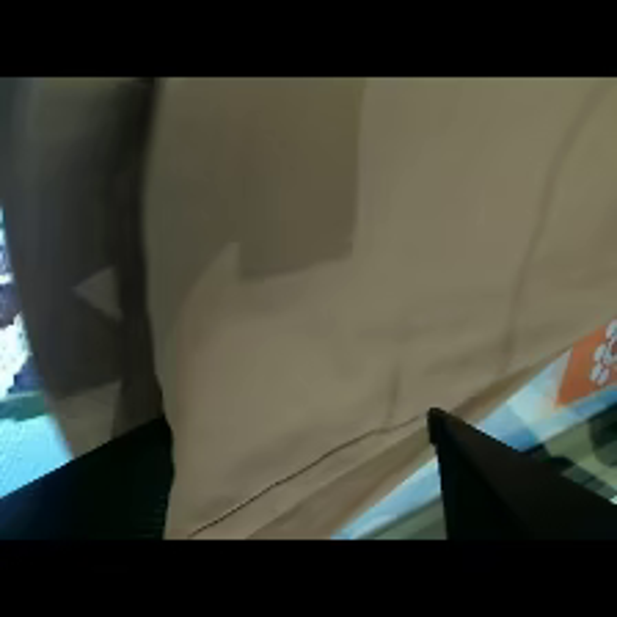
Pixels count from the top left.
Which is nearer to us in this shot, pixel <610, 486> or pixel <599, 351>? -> Pixel <599, 351>
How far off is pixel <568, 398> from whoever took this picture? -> 0.399 meters
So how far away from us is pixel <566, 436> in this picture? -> 0.421 meters
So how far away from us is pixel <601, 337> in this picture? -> 0.390 meters
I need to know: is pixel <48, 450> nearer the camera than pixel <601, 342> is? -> Yes
